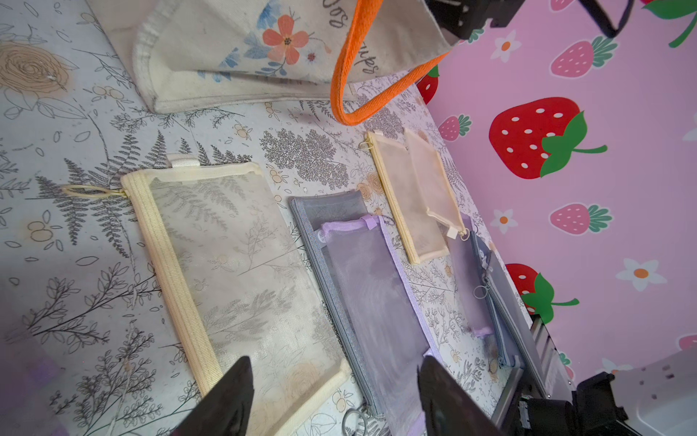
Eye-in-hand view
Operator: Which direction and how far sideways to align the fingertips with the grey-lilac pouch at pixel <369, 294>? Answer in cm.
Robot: 3.5 cm to the right.
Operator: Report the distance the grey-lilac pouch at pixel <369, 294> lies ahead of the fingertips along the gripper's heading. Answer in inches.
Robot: Roughly 6.5 in.
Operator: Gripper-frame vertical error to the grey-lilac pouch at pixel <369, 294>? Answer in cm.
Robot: 11.4 cm down.
